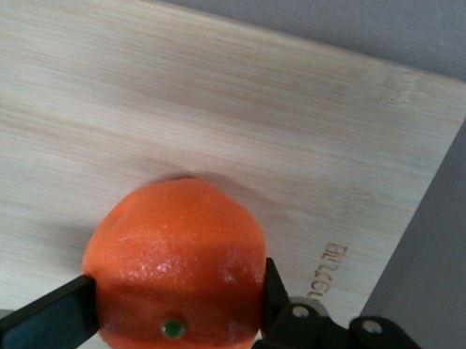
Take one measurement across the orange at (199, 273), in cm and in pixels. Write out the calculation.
Physical span ≈ 6.7 cm
Edge pixels: (85, 273), (264, 273)
Apparent span = 264 − 85 = 179 px
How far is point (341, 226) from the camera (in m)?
0.171
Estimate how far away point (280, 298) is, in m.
0.122
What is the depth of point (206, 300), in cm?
12.2
